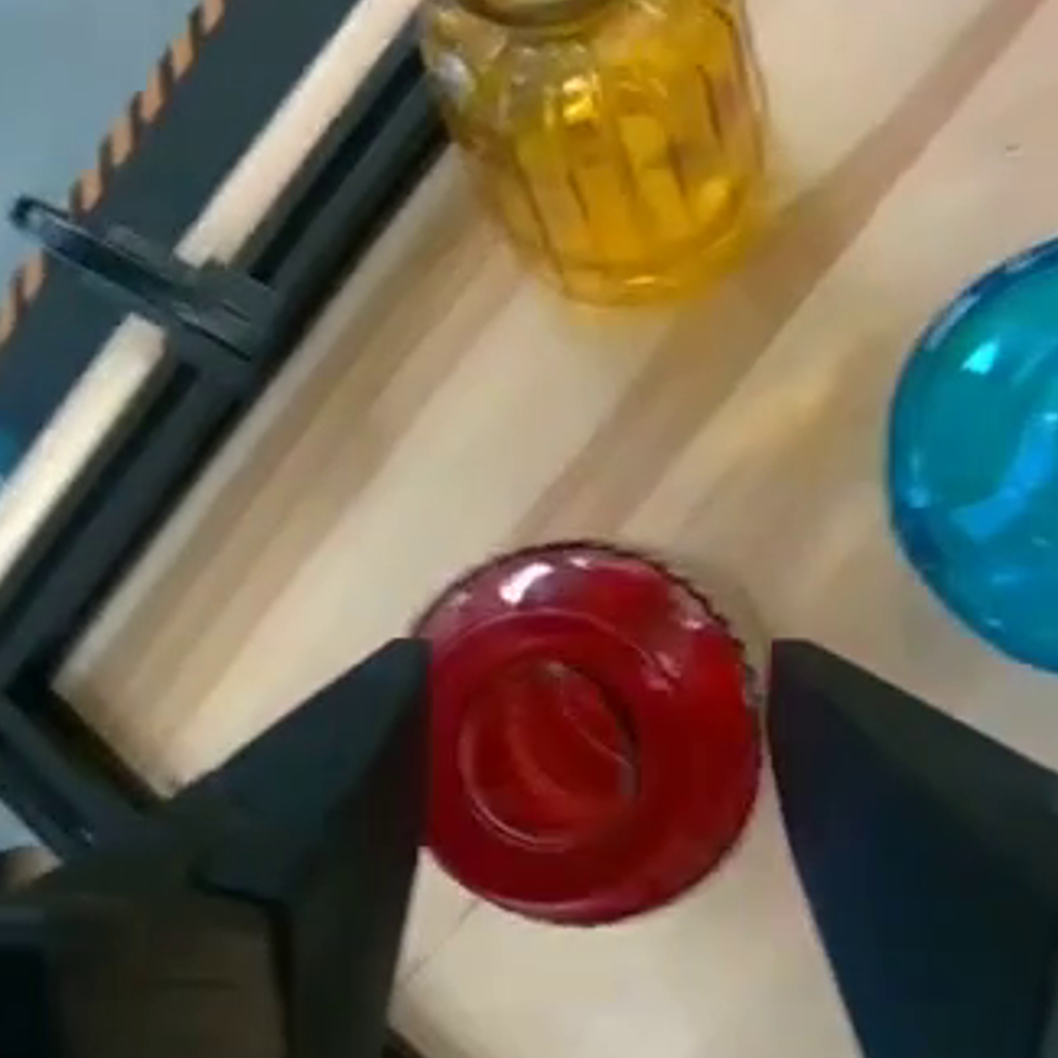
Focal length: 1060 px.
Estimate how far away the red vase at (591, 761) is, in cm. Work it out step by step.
Real span ≈ 4.6 cm
Endpoints: (580, 541), (599, 921)
Span in the image = √((599 - 580)² + (921 - 541)²) = 380 px
Depth = focal length · real span / span in the image = 1060 · 4.6 / 380 = 12.8 cm
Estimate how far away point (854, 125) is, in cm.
24.4
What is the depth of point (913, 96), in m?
0.24
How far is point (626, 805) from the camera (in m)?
0.12
